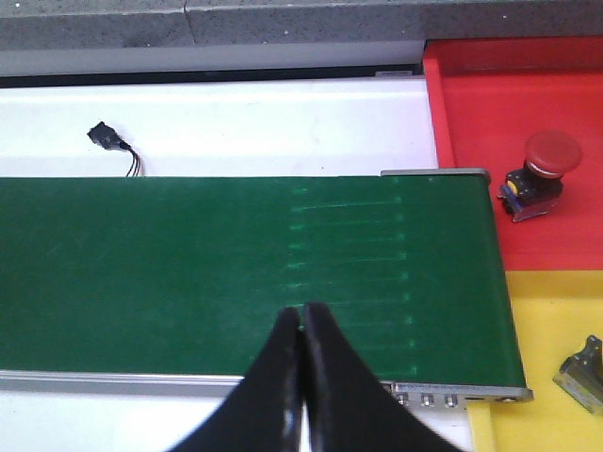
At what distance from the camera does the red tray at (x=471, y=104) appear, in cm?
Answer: 44.9cm
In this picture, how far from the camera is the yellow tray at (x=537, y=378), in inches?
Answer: 12.6in
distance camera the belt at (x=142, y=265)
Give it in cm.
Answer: 31.9cm
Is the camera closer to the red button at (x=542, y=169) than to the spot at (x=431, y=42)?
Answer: yes
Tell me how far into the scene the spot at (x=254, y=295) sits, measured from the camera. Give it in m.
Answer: 0.301m
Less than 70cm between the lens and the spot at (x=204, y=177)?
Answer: yes
